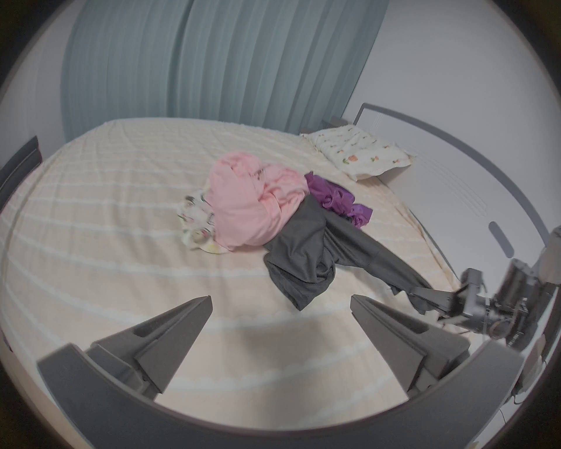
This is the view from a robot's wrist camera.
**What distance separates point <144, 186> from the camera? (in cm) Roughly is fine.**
30 cm.

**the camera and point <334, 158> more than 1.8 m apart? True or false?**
False.

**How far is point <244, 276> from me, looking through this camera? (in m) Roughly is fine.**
0.24 m.

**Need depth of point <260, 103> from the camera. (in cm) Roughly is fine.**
111 cm.

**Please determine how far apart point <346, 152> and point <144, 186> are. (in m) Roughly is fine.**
0.88 m.

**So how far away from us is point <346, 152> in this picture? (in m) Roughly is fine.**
0.74 m.

